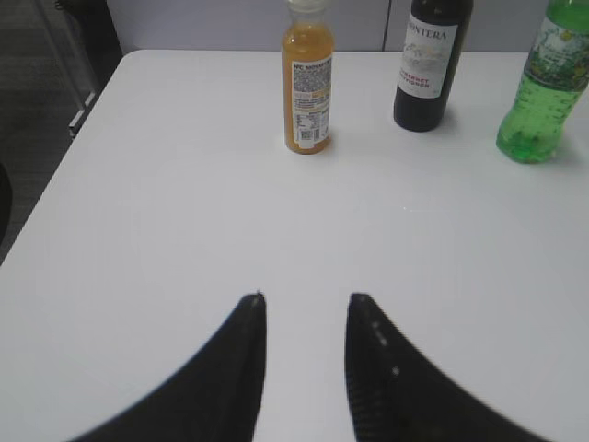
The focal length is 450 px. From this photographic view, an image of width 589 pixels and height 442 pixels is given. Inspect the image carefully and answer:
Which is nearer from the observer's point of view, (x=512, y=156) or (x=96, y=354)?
(x=96, y=354)

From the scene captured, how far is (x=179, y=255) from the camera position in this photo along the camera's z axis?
16.29 inches

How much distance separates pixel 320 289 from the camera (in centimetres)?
38.5

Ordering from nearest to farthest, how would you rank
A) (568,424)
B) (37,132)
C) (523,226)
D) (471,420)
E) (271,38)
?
(471,420), (568,424), (523,226), (271,38), (37,132)

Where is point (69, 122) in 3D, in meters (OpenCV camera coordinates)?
(-0.847, -0.317, 1.695)

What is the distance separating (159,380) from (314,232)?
0.183 meters

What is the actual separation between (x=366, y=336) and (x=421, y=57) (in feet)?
1.414

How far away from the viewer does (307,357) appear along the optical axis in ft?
1.129

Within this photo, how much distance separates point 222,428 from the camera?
0.208 feet

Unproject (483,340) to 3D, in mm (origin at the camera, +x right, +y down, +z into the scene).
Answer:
(144, 102, 352)

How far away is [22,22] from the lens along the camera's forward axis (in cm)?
222.2

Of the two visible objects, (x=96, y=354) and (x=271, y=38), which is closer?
(x=96, y=354)

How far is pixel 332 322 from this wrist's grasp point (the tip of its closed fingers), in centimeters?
25.2

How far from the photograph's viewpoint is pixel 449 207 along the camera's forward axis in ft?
1.471

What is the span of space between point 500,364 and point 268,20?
0.517 metres

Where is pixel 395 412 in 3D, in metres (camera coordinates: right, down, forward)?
(0.015, 0.031, 0.069)

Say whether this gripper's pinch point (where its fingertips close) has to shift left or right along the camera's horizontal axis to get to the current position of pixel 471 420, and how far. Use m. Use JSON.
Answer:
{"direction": "right", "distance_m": 0.023}

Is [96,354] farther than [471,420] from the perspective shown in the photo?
Yes

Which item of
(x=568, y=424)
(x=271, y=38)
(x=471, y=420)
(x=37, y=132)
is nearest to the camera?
(x=471, y=420)

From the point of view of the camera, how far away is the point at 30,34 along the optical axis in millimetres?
2139

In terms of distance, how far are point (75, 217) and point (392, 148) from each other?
34.1 centimetres

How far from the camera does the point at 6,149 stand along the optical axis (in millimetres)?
1587

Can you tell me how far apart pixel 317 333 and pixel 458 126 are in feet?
1.048

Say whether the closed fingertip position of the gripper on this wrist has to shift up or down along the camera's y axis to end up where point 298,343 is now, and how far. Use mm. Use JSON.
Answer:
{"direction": "down", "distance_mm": 73}

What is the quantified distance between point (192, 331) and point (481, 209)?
0.294 metres

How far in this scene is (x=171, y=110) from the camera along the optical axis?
569 millimetres

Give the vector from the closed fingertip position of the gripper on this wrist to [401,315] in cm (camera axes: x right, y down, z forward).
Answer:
(8.3, 5.5, 24.7)
